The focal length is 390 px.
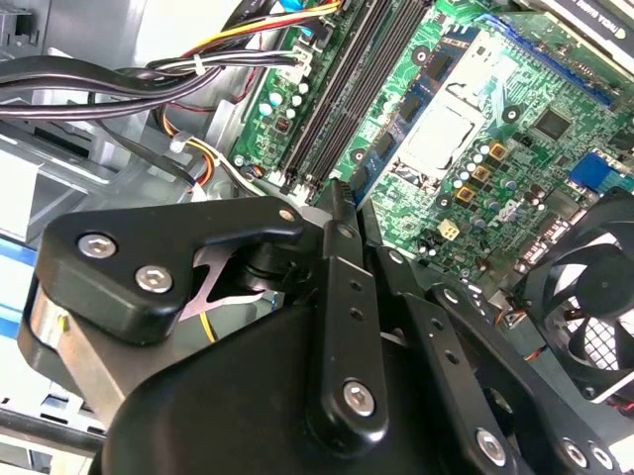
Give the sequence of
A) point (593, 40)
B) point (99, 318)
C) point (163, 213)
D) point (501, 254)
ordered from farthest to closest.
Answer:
1. point (501, 254)
2. point (593, 40)
3. point (163, 213)
4. point (99, 318)

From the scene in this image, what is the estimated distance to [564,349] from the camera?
0.23 meters

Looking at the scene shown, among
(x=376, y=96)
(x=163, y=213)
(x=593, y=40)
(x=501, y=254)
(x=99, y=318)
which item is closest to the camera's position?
(x=99, y=318)

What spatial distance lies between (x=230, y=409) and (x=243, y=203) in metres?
0.06

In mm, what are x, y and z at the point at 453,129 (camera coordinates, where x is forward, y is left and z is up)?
(263, -92, 71)

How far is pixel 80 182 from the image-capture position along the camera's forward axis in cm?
18.6

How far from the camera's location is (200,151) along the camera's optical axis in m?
0.26

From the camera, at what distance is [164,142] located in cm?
25.9

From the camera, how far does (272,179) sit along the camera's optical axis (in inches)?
11.30

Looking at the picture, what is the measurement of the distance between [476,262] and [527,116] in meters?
0.12

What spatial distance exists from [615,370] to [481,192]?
5.63 inches

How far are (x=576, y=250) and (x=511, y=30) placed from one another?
0.14 metres

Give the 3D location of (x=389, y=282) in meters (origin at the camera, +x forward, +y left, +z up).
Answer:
(0.115, -0.022, -0.014)

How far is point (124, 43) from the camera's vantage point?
0.26 m

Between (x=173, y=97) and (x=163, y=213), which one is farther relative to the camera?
(x=173, y=97)

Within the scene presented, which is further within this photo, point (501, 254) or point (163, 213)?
point (501, 254)

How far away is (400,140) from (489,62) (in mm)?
141

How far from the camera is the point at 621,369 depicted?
18.9cm

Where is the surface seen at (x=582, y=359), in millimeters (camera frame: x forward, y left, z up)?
(214, -148, -69)

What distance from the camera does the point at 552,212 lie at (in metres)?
0.30

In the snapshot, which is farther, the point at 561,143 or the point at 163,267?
the point at 561,143

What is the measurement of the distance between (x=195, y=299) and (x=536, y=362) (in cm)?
25.5

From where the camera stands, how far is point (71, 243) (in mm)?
71
